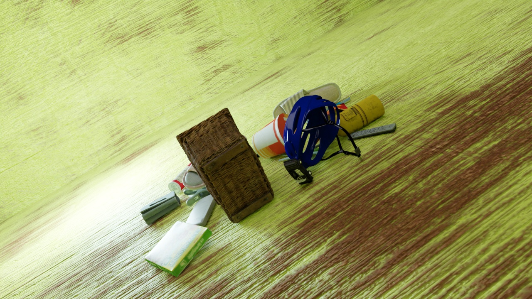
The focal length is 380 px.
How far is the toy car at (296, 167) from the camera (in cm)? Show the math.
Edges: (286, 160), (309, 182)
Actual span across the view ≈ 7.9 cm
Span in the image = √((309 - 286)² + (182 - 160)²) = 32 px
Depth = focal length × actual span / span in the image = 380 × 7.9 / 32 = 93.8 cm
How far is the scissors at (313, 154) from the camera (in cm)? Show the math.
Edges: (278, 160), (319, 143)
Actual span across the view ≈ 13.4 cm
Span in the image = √((319 - 278)² + (160 - 143)²) = 44 px
Depth = focal length × actual span / span in the image = 380 × 13.4 / 44 = 115.7 cm
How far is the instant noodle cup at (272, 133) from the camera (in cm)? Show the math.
Edges: (278, 115), (278, 155)
Actual span across the view ≈ 13.0 cm
Span in the image = 155 - 115 = 40 px
Depth = focal length × actual span / span in the image = 380 × 13.0 / 40 = 123.5 cm
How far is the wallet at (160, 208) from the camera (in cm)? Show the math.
Edges: (143, 218), (177, 196)
Actual span across the view ≈ 13.9 cm
Span in the image = √((177 - 143)² + (218 - 196)²) = 40 px
Depth = focal length × actual span / span in the image = 380 × 13.9 / 40 = 132.1 cm
